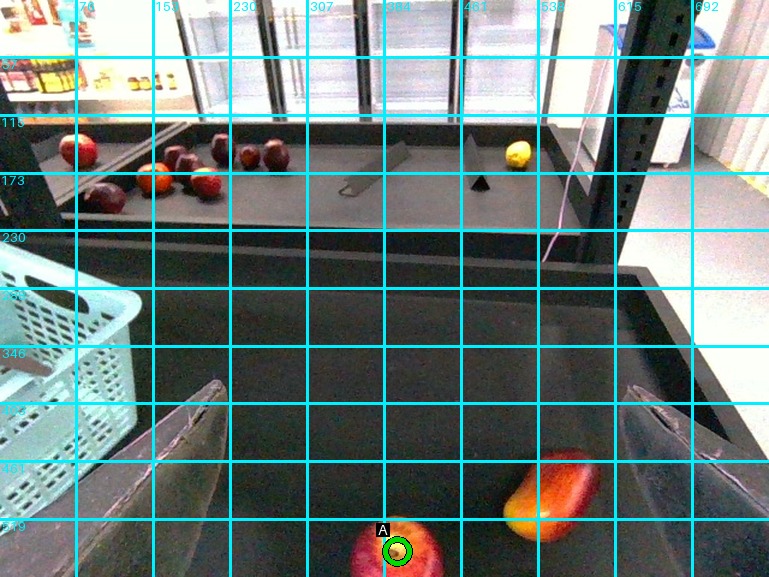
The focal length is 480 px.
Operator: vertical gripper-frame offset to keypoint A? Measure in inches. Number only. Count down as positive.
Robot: 12.8
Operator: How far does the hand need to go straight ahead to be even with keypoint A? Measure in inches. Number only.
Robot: 6.6
